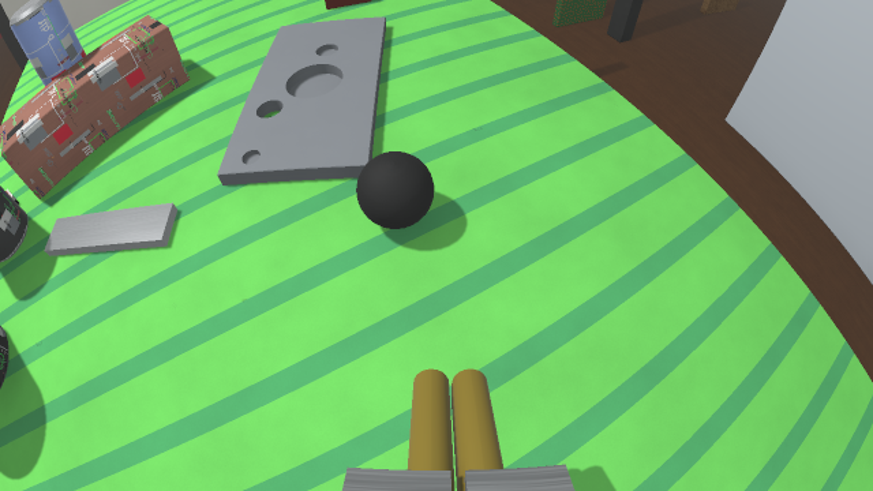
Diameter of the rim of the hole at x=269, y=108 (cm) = 2.1
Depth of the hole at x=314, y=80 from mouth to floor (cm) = 1.0
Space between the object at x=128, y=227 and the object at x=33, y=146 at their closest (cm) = 5.8
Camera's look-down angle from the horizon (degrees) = 58
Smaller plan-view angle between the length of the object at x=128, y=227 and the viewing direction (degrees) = 85
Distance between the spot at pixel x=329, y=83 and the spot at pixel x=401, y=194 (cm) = 16.3
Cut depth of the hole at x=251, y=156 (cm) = 0.4
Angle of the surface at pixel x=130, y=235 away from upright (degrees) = 89
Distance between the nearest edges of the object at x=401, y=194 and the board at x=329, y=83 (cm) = 1.5
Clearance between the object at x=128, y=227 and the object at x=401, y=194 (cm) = 13.1
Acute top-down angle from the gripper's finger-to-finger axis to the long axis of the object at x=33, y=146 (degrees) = 49
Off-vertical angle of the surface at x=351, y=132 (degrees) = 90
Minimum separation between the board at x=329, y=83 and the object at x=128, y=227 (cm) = 3.6
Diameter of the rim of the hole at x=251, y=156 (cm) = 1.3
